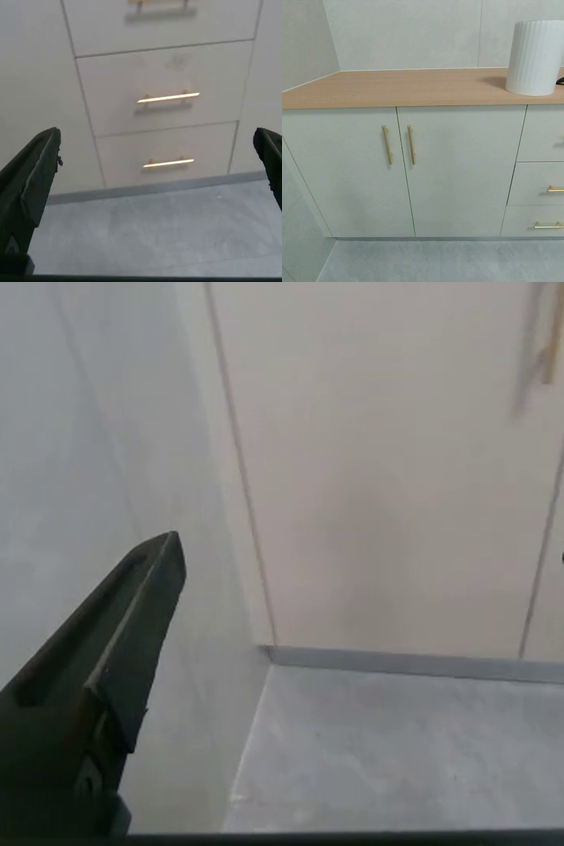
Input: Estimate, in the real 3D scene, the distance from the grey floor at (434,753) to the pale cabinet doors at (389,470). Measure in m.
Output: 0.46 m
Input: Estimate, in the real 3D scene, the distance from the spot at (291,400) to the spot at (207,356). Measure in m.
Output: 0.11 m
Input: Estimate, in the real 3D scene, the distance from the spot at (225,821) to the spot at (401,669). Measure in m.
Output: 0.39 m
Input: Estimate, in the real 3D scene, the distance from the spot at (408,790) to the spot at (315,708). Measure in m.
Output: 0.21 m
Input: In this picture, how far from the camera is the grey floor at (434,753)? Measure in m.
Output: Somewhere near 0.80 m.
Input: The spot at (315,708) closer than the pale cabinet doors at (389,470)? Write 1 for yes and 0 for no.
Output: 0
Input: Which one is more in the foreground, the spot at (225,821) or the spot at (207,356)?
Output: The spot at (207,356), by the look of it.
